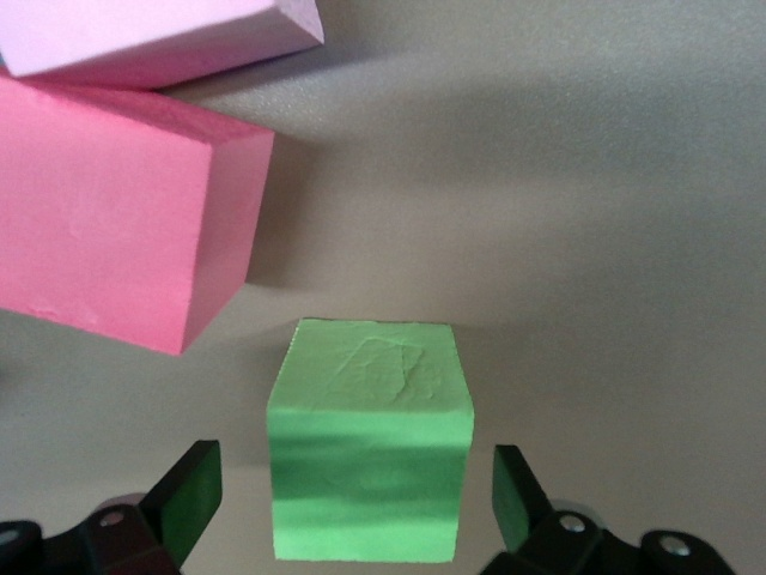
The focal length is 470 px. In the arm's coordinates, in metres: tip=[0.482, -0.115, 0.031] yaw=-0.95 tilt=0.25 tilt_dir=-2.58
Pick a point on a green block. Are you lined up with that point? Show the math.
Green block: at (369, 443)
Going straight down, the gripper lands at: (357, 468)
Error right in the image ≈ 0.006 m
Error up in the image ≈ 0.028 m
Image right, in the arm's axes = (cos(yaw), sin(yaw)) = (cos(-0.95), sin(-0.95)) = (0.582, -0.813)
Image up, in the arm's axes = (-sin(yaw), cos(yaw)) = (0.813, 0.582)
Move = error right * image right + error up * image up = 0.006 * (0.582, -0.813) + 0.028 * (0.813, 0.582) = (0.026, 0.011) m
Target = tip + move = (0.482, -0.115) + (0.026, 0.011) = (0.508, -0.104) m
Length of the move = sqrt(0.026^2 + 0.011^2) = 0.028 m
Lined up (within 0.02 m)? 0.028 >= 0.02, so no
